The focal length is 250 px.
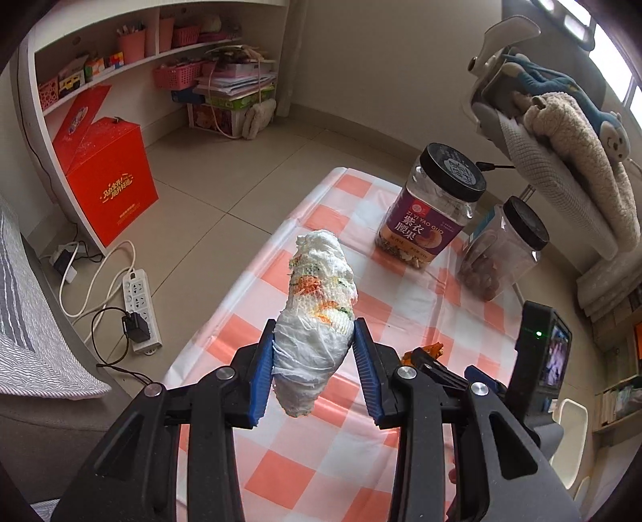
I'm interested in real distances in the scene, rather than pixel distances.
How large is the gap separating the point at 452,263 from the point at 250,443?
398 millimetres

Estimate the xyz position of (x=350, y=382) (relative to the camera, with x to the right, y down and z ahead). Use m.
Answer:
(0.038, 0.130, 0.254)

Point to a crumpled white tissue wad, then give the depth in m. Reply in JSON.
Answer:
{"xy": [321, 281], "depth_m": 0.120}

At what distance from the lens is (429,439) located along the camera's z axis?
47 millimetres

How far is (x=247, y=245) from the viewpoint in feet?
2.157

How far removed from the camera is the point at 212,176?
2.609 ft

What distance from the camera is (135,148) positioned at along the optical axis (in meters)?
0.498

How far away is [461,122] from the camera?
82.1cm

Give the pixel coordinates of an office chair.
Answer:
[549, 167]

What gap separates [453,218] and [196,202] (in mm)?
722

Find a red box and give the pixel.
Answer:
(108, 189)

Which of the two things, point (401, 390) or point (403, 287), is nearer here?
point (401, 390)

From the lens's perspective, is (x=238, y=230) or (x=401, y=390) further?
(x=238, y=230)

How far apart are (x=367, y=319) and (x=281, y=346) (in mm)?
219

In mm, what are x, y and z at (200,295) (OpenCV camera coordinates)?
(-281, 72, 551)

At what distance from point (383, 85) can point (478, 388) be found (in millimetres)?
1173

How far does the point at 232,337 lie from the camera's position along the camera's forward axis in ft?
0.850

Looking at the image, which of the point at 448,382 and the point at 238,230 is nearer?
the point at 448,382

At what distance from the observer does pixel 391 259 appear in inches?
14.22

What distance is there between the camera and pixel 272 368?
97 millimetres

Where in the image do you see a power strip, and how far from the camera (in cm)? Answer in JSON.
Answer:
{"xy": [139, 305], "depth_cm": 46.7}

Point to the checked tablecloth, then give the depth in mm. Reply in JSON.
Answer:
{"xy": [281, 466], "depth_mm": 189}
